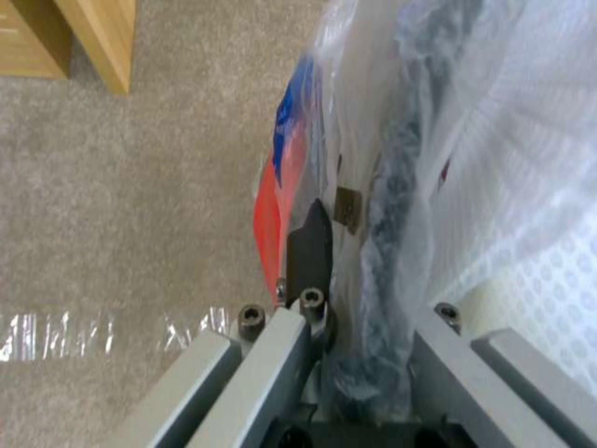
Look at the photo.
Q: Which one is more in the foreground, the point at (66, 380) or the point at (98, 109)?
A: Of the point at (66, 380) and the point at (98, 109), the lower depth value goes to the point at (66, 380).
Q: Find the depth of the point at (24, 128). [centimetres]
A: The z-distance from the camera to the point at (24, 128) is 39.3 cm.
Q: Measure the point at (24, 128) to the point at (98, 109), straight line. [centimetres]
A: Taking depth into account, the point at (24, 128) and the point at (98, 109) are 8.9 cm apart.
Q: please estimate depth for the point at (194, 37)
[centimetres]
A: From where the picture was taken, the point at (194, 37) is about 46.0 cm away.
